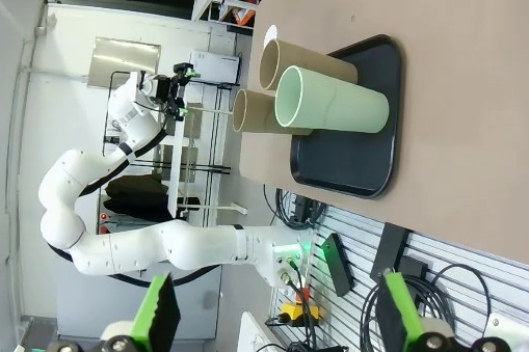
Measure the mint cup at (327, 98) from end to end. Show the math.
True size: about 17.3 cm
Edge pixels: (276, 95), (388, 103)
Size in the image = sqrt((388 - 276)^2 + (103 - 95)^2) = 112 px
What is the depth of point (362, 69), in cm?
60.9
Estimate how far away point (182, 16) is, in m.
4.422
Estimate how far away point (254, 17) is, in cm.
340.3
